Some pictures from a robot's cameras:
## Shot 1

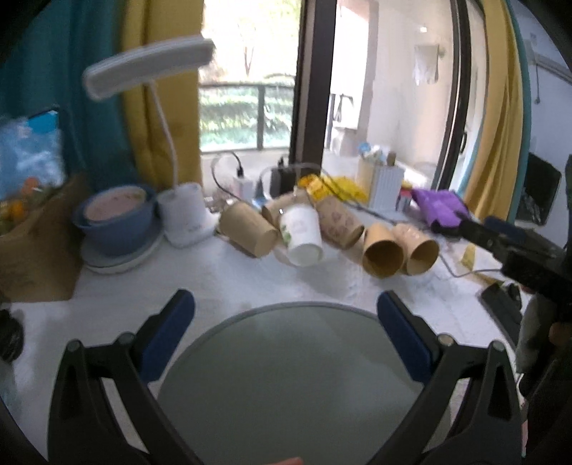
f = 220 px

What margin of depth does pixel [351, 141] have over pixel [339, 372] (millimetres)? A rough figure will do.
1880 mm
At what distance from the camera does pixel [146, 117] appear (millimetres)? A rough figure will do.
279 mm
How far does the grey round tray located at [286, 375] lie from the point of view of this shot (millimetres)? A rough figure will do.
189 mm
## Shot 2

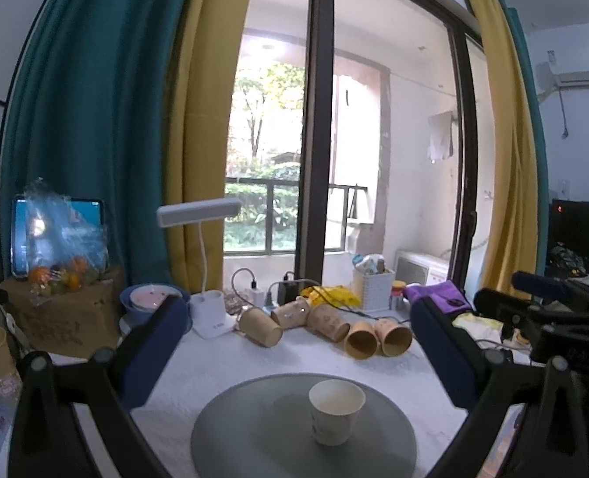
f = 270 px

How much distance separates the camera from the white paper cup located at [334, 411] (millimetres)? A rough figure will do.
272 mm
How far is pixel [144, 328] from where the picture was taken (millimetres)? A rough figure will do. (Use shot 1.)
71 mm
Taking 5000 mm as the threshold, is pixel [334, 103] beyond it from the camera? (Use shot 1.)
No
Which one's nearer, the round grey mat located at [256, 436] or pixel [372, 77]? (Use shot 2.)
The round grey mat located at [256, 436]
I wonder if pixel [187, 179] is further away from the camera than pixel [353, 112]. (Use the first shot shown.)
No
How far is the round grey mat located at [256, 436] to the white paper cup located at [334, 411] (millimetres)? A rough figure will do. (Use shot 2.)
127 mm
